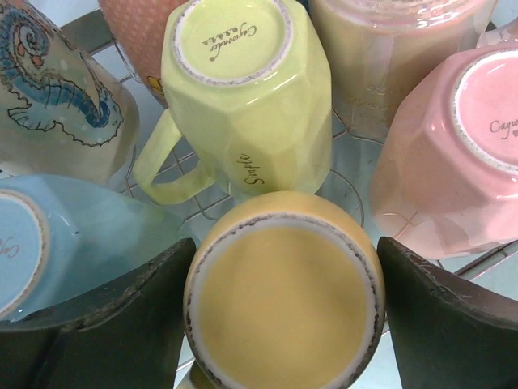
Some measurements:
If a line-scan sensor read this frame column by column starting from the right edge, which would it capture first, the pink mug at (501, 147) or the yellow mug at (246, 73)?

the pink mug

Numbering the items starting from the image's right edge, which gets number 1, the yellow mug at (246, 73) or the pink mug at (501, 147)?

the pink mug

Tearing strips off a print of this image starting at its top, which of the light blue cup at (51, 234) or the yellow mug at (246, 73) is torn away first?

the yellow mug

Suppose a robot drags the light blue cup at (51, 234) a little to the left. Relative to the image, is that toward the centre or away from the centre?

away from the centre

